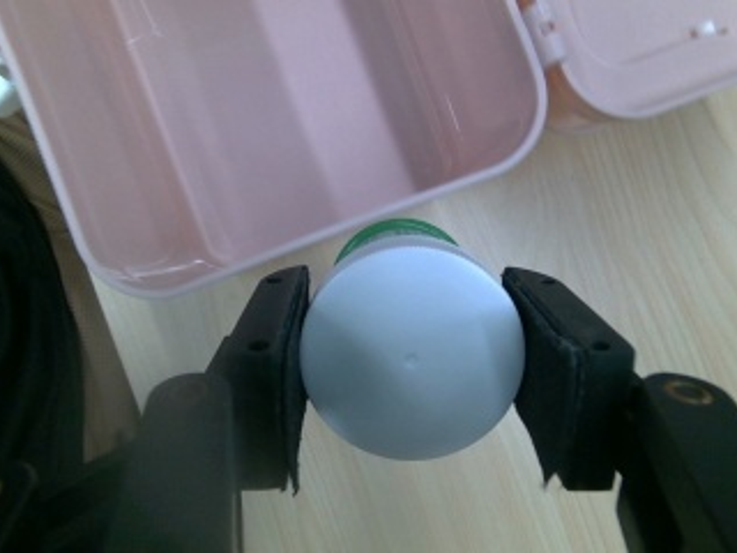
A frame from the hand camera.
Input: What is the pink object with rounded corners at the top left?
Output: It is an open, empty plastic box.
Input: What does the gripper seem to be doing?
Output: Holding a white-capped container
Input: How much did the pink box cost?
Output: Can't tell from the photo
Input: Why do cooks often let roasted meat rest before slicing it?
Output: Resting helps the meat keep more of its juices when it is cut.
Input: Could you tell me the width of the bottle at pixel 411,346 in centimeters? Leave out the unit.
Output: 3.9
